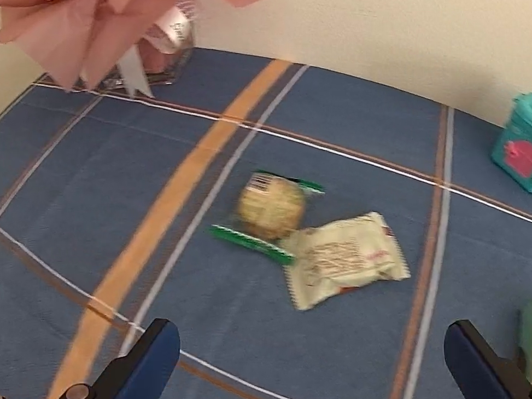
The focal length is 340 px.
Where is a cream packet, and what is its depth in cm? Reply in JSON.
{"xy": [345, 254], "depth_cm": 24.2}
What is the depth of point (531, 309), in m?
0.226
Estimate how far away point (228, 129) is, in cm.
32.6
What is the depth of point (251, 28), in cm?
39.0
